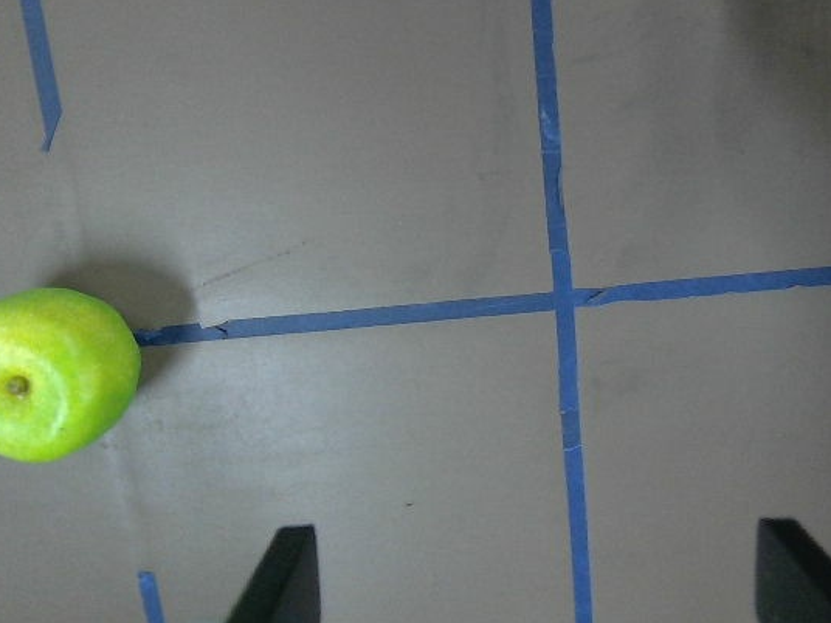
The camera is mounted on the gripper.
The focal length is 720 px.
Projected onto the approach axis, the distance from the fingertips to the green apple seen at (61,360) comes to 15.7 centimeters.
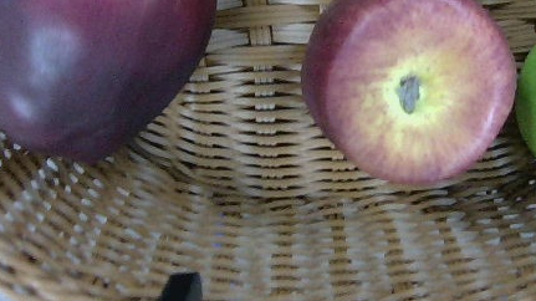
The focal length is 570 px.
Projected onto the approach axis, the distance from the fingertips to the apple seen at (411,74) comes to 3.4 centimeters.
